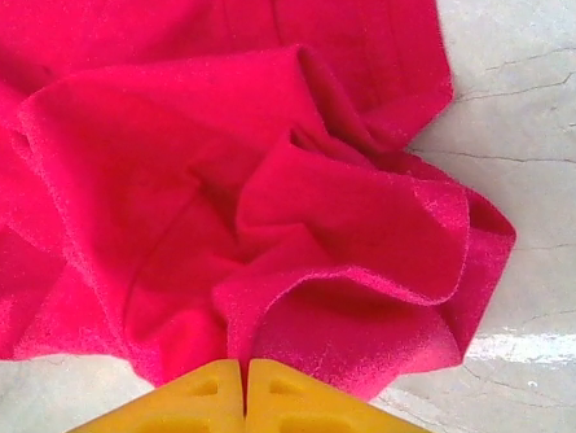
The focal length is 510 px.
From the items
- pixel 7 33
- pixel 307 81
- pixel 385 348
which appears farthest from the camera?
pixel 7 33

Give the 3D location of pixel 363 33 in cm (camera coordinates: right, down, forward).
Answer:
(2.9, -7.1, 19.8)

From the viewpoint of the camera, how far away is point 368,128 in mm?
192

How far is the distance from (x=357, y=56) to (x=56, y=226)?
0.18 metres

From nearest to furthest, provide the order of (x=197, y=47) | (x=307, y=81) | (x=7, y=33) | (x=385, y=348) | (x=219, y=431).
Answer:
(x=219, y=431) < (x=385, y=348) < (x=307, y=81) < (x=197, y=47) < (x=7, y=33)

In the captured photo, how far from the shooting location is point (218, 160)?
0.672 ft

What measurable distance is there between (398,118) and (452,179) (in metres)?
0.03

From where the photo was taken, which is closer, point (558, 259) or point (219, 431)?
point (219, 431)

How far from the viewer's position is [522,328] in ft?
0.67

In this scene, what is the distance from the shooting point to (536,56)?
7.09 inches

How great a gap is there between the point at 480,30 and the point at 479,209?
64 mm

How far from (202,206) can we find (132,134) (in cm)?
4.2

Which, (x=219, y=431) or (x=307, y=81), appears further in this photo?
(x=307, y=81)

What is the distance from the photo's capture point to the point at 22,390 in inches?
13.73

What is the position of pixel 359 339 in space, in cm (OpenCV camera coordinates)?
(2.0, 3.6, 15.2)

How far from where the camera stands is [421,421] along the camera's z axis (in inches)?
9.02

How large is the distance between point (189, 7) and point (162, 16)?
1.4 centimetres

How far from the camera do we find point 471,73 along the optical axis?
7.44 inches

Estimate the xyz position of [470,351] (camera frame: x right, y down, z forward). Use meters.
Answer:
(0.072, 0.054, 0.213)

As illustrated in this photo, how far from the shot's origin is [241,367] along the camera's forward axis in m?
0.09

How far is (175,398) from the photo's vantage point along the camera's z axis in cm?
7.5

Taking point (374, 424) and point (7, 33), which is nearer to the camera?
point (374, 424)

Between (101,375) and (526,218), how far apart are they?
0.25 meters
